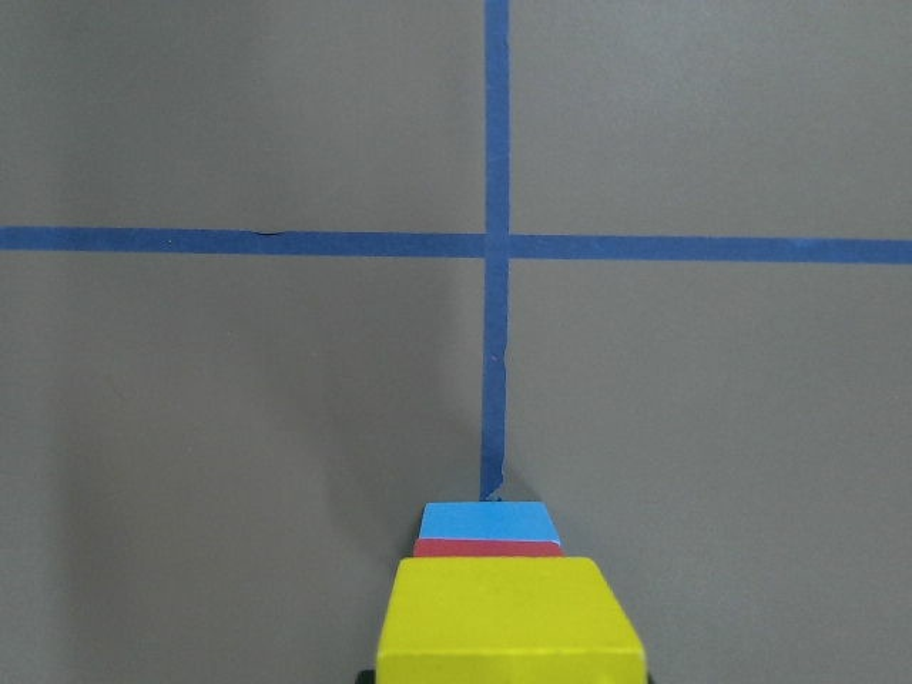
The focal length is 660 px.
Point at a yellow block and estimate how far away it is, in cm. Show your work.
Location: (470, 620)
Opposite edges: (385, 620), (627, 620)
Size in the image = 627 - 385 = 242 px
Actual size ≈ 5.4 cm
Distance = focal length × actual size / size in the image = 660 × 5.4 / 242 = 14.7 cm
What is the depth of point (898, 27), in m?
0.270
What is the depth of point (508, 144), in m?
0.274
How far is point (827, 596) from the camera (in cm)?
28.0
